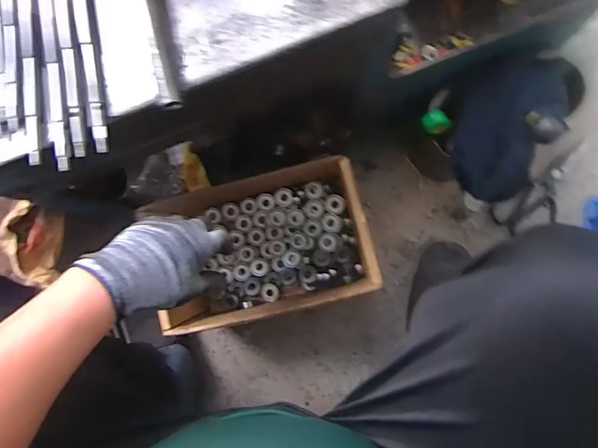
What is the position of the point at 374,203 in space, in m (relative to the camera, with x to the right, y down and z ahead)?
(0.129, -0.036, 0.822)

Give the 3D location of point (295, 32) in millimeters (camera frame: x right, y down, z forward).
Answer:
(-3, -165, 405)

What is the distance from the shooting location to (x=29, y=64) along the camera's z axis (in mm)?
411

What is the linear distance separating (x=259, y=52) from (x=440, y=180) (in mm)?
478

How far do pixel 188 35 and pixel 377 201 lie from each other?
489 millimetres

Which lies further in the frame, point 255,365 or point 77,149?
point 255,365

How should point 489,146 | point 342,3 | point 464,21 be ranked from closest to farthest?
point 342,3 → point 464,21 → point 489,146

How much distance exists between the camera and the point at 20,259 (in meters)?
0.62

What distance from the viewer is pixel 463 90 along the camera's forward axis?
25.79 inches

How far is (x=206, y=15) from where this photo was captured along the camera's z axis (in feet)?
1.36

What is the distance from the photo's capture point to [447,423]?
0.35 metres

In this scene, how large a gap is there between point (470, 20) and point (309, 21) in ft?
0.87

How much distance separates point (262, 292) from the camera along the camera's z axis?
0.78 m

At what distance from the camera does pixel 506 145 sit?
625 millimetres

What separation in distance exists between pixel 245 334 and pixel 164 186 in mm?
296

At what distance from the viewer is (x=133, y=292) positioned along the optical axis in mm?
397

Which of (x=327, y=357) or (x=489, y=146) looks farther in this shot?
(x=327, y=357)

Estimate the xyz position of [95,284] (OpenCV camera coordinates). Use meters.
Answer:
(-0.168, 0.050, 0.379)

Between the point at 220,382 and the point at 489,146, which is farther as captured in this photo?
the point at 220,382

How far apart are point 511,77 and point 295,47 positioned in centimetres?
35.0

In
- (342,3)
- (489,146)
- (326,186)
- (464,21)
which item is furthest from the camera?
(326,186)

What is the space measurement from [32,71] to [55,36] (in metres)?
0.04

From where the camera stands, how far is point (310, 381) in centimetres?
81.5
